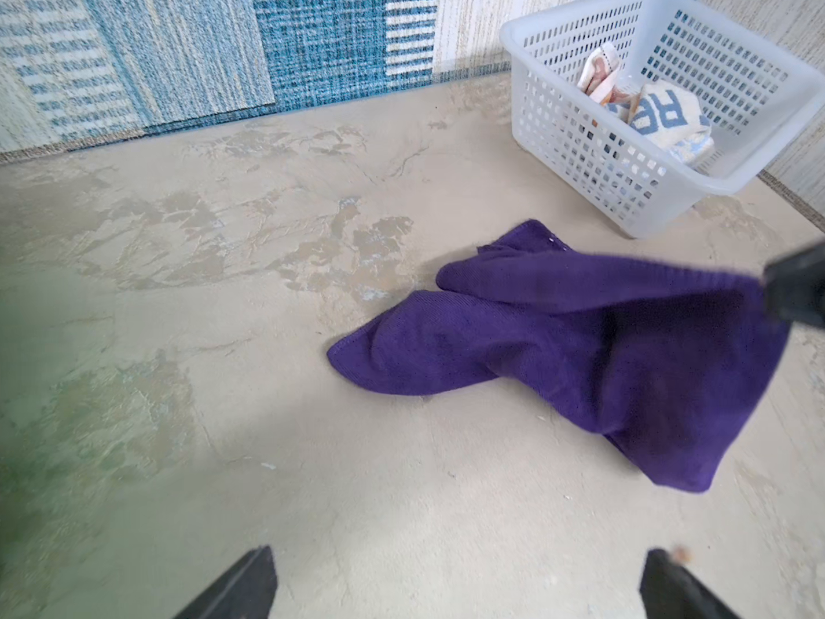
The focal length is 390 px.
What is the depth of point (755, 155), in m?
0.34
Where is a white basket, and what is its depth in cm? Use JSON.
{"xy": [760, 91], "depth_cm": 50.0}
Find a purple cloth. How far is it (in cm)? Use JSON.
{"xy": [613, 354], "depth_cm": 28.3}
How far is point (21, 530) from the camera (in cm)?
21.1
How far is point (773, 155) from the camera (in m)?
0.34
